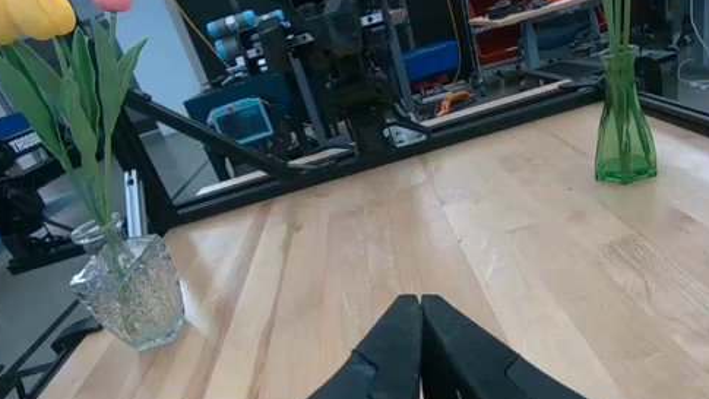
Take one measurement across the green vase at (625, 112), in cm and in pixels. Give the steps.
Real size ~ 12.6 cm
Opposite edges: (625, 51), (625, 183)
Apparent size = 183 - 51 = 132 px
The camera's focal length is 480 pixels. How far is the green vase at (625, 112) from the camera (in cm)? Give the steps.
Depth = focal length * real size / apparent size = 480 * 12.6 / 132 = 45.8 cm
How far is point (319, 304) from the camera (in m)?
0.439
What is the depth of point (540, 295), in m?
0.362
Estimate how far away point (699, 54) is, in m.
3.670
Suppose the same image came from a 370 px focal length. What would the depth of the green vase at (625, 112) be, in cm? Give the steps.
Depth = focal length * real size / apparent size = 370 * 12.6 / 132 = 35.3 cm
